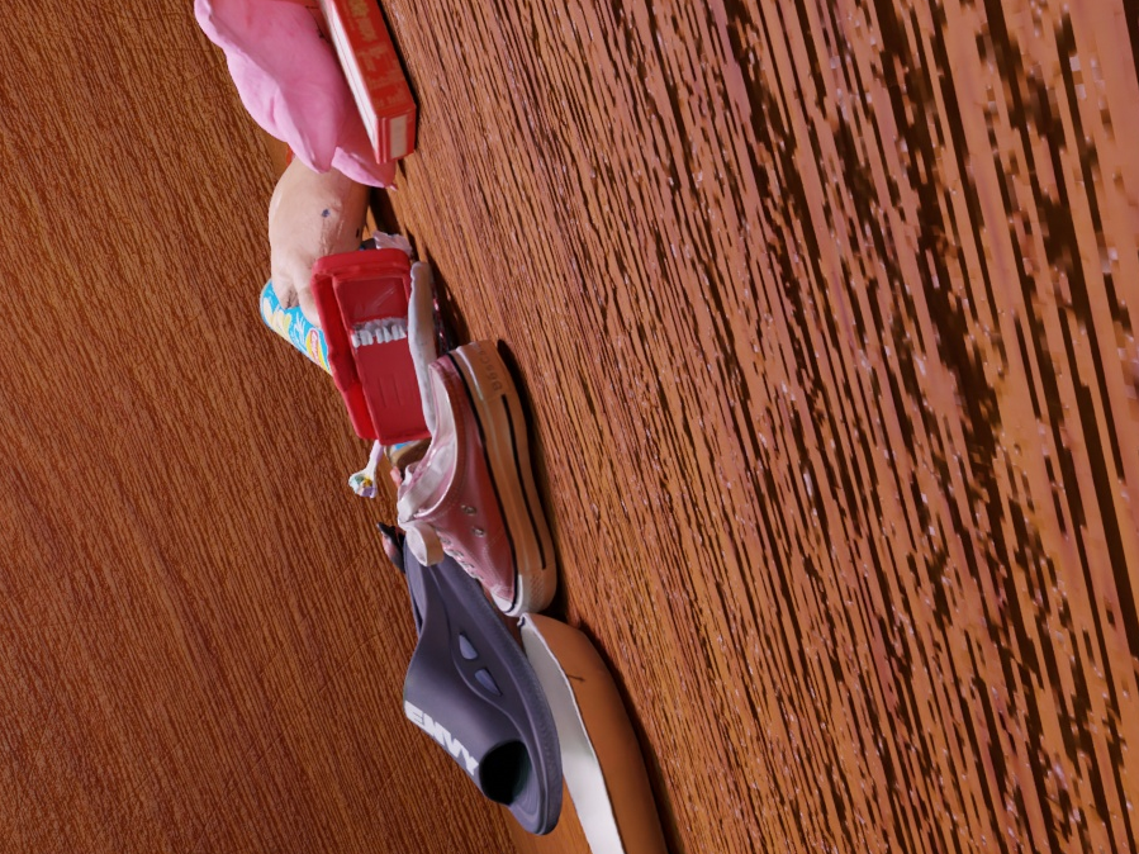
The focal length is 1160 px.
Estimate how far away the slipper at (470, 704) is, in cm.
82.6
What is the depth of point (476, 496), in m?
0.693
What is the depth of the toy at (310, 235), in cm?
97.8
